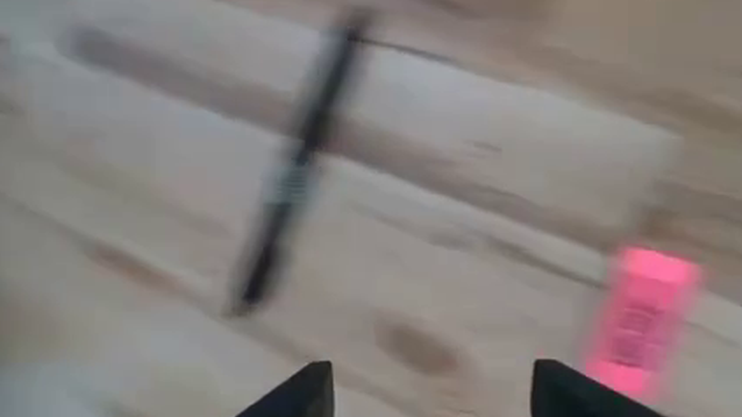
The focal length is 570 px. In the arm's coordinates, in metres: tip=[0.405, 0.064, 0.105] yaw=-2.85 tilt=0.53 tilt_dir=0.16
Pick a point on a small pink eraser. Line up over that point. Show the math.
Small pink eraser: at (658, 277)
Spot straight below the gripper: (573, 263)
Error right in the image ≈ 0.028 m
Error up in the image ≈ -0.001 m
Image right, in the arm's axes = (cos(yaw), sin(yaw)) = (cos(-2.85), sin(-2.85)) = (-0.958, -0.287)
Image up, in the arm's axes = (-sin(yaw), cos(yaw)) = (0.287, -0.958)
Move = error right · image right + error up · image up = 0.028 · (-0.958, -0.287) + (-0.001) · (0.287, -0.958) = (-0.027, -0.007) m
Goal = tip + move = (0.405, 0.064) + (-0.027, -0.007) = (0.378, 0.057) m
Length of the move = √((-0.027)² + (-0.007)²) = 0.028 m
Lined up before the move (within 0.02 m)? 0.028 ≥ 0.02, so no
